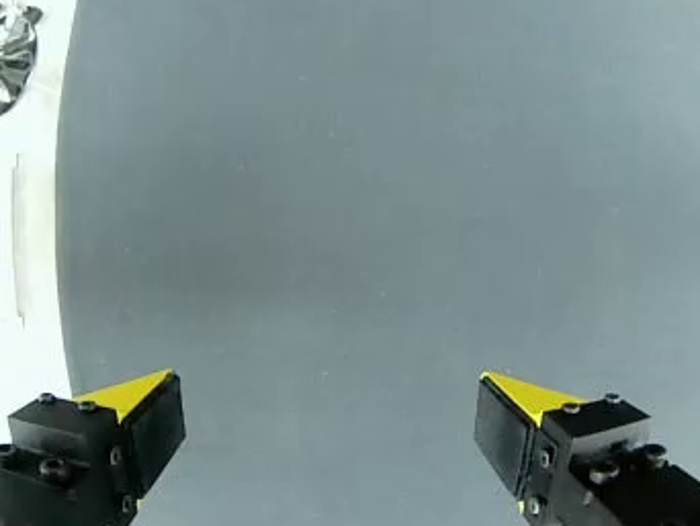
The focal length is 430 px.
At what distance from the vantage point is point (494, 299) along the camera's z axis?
0.33 m

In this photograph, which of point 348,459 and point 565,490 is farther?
point 348,459

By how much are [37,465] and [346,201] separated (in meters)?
0.27

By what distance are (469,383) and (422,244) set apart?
12.0 centimetres

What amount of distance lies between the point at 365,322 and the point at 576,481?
0.857 feet

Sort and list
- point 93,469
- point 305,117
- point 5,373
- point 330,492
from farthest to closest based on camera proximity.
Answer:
point 5,373, point 330,492, point 305,117, point 93,469

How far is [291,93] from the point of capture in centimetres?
30.4

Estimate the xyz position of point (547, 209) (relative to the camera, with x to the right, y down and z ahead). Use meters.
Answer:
(0.159, -0.040, 0.322)

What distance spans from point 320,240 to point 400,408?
0.15m

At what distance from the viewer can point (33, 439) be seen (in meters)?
0.06

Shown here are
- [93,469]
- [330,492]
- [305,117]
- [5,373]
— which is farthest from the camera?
[5,373]

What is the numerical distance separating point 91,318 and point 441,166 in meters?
0.31

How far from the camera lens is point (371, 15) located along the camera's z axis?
300 mm

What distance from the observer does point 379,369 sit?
32.8cm

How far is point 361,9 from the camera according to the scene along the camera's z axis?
0.980 feet

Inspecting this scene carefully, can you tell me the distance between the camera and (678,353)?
344mm

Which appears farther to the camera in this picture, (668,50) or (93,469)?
(668,50)

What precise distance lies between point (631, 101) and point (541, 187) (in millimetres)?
136

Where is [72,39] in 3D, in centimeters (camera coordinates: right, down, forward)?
(-24.5, -19.5, 28.9)

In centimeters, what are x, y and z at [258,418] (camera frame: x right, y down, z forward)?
(-7.2, 12.6, 32.8)

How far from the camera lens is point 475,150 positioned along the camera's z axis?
0.31m

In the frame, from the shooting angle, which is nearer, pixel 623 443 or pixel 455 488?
pixel 623 443

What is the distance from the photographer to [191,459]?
13.00 inches
